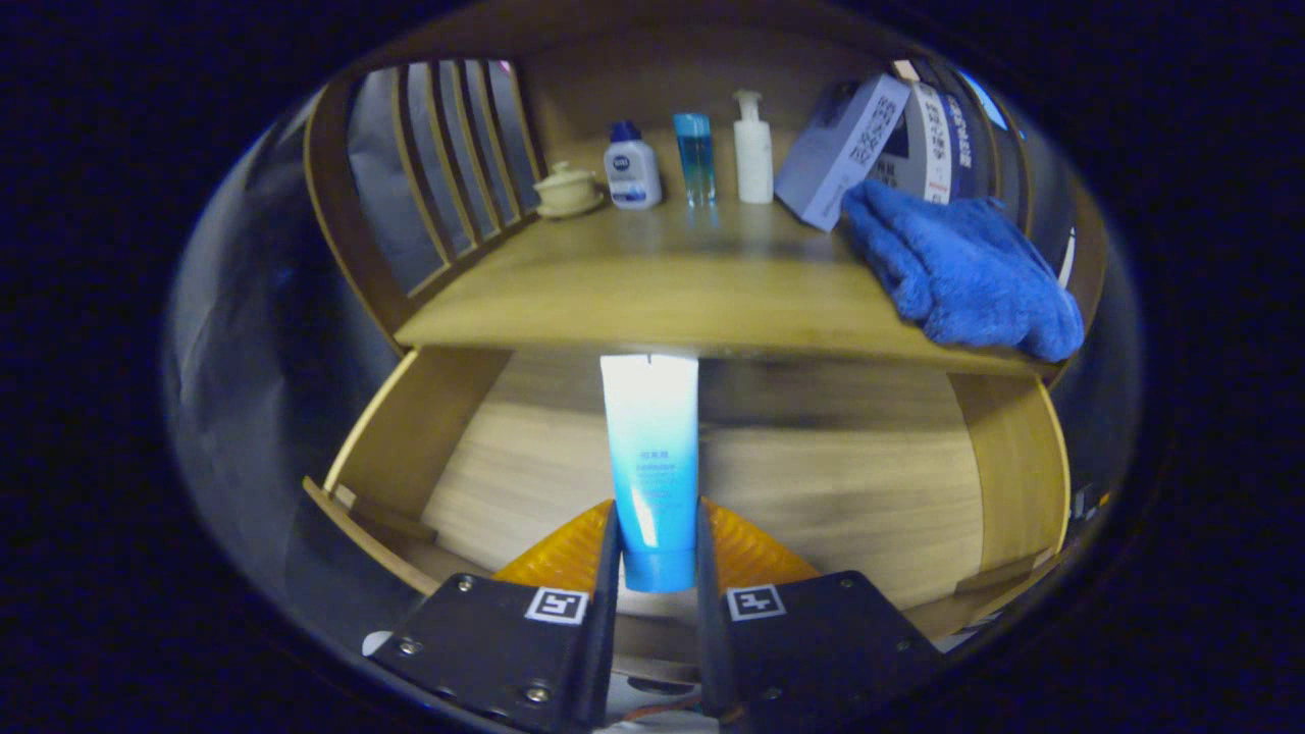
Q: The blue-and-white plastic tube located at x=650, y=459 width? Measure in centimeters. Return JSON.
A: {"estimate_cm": 3.4}
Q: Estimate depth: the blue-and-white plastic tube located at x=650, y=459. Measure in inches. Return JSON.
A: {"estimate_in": 4.9}
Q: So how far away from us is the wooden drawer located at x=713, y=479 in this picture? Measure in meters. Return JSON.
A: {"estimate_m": 0.227}
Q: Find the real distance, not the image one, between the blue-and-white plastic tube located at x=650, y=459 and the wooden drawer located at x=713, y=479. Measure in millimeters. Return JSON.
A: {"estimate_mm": 120}
